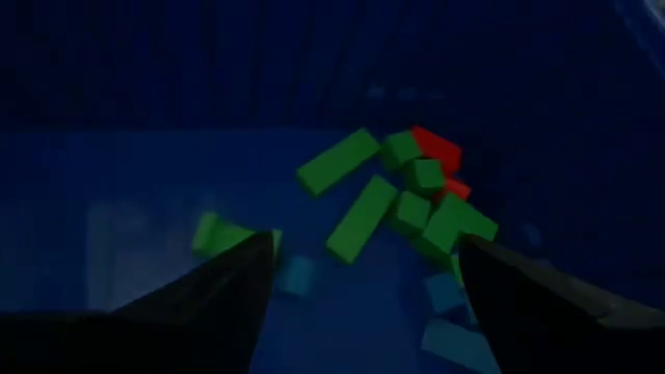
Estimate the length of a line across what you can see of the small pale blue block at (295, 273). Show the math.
Physical size ≈ 3.0 cm
Endpoints: (292, 294), (299, 256)
Size in the image = √((299 - 292)² + (294 - 256)²) = 39 px
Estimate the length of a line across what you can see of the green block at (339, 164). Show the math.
Physical size ≈ 2.9 cm
Endpoints: (329, 149), (347, 174)
Size in the image = √((347 - 329)² + (174 - 149)²) = 31 px
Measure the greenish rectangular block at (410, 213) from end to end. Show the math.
Physical size ≈ 3.7 cm
Endpoints: (401, 232), (419, 196)
Size in the image = √((419 - 401)² + (232 - 196)²) = 40 px
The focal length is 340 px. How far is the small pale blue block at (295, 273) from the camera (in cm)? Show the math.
Depth = focal length · physical size / size in the image = 340 · 3.0 / 39 = 26.2 cm
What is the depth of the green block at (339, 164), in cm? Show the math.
Depth = focal length · physical size / size in the image = 340 · 2.9 / 31 = 31.8 cm
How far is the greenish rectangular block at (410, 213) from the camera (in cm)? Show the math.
Depth = focal length · physical size / size in the image = 340 · 3.7 / 40 = 31.4 cm
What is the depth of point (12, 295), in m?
0.214
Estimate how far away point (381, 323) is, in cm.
27.3
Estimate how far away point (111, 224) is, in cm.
24.9
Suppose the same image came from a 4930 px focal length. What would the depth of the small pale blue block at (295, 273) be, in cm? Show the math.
Depth = focal length · physical size / size in the image = 4930 · 3.0 / 39 = 379.2 cm
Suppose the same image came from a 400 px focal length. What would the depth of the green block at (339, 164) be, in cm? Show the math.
Depth = focal length · physical size / size in the image = 400 · 2.9 / 31 = 37.4 cm
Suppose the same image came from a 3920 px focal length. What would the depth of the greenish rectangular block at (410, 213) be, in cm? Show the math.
Depth = focal length · physical size / size in the image = 3920 · 3.7 / 40 = 362.6 cm
